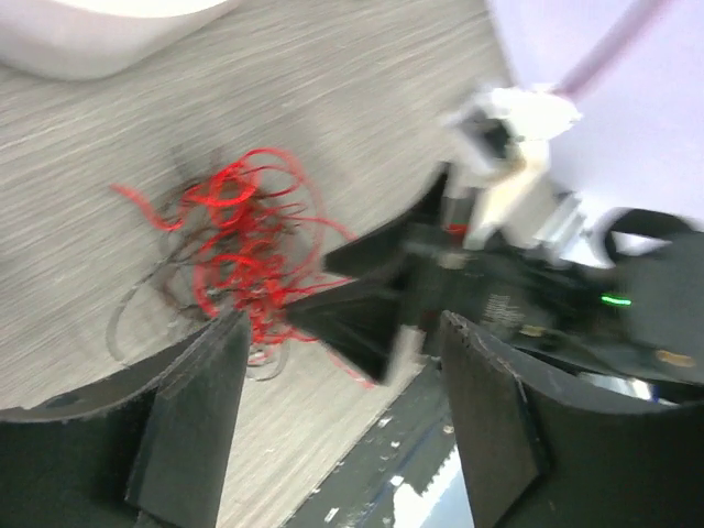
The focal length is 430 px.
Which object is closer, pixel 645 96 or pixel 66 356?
pixel 66 356

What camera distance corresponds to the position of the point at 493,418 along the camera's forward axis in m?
0.10

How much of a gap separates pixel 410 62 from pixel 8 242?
1.317 feet

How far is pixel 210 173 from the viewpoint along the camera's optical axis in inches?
12.76

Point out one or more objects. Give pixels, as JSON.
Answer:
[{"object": "cables", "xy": [237, 259]}]

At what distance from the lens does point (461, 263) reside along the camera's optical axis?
0.687 feet

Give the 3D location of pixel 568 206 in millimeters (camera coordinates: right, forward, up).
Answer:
(338, 674, 95)

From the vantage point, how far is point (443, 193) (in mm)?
270

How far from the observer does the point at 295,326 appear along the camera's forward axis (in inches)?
10.78

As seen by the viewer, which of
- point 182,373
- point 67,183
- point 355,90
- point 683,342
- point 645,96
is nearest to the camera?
point 182,373

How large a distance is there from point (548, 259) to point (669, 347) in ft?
0.30

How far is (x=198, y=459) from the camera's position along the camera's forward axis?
9.9cm

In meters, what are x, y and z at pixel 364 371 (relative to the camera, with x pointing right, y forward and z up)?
(0.007, 0.256, -0.062)

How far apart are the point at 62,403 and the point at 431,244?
6.29 inches

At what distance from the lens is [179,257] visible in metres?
0.31

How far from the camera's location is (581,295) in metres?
0.21

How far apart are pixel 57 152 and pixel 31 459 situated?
0.28m

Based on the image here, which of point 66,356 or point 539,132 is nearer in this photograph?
point 539,132
